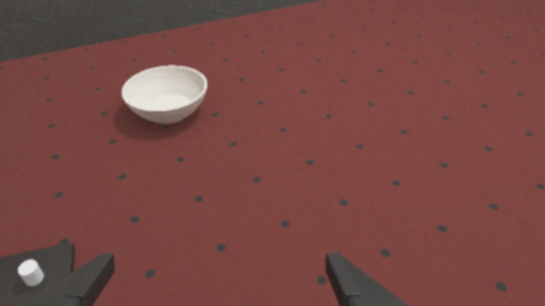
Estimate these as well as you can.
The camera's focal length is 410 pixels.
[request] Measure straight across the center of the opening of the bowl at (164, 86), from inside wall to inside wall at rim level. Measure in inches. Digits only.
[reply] 3.3
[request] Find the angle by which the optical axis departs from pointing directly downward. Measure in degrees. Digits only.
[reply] 49
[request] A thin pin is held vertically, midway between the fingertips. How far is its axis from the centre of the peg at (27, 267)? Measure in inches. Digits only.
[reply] 5.9
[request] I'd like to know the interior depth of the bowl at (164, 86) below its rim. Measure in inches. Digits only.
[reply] 1.1
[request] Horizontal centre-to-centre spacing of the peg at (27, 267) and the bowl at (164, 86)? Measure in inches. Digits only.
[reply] 8.5
